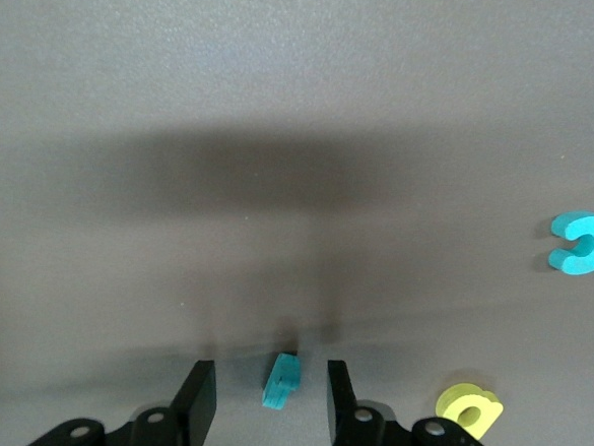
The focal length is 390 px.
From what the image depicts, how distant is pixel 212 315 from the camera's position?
0.508 ft

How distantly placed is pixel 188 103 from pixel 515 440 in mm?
213

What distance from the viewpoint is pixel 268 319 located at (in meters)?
0.16

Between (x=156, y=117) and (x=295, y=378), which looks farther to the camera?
(x=295, y=378)

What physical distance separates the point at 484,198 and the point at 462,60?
5.1 centimetres

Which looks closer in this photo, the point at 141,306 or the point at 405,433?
the point at 405,433

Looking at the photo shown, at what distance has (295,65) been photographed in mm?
130

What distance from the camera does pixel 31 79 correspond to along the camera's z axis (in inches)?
4.91

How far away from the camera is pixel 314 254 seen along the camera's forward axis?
15.1 centimetres

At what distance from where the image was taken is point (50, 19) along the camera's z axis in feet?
0.39

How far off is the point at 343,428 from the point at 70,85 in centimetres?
13.4

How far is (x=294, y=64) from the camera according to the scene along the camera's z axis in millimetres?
130

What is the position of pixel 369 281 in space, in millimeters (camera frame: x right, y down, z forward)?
(29, 23, 156)

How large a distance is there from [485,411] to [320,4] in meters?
0.18

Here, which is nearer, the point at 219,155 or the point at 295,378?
the point at 219,155

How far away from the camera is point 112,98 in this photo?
12.8 cm

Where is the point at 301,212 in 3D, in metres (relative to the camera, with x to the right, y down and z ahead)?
(0.001, -0.004, 0.145)

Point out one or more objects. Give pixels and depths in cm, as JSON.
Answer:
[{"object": "brown table", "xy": [271, 107], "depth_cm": 13.3}]
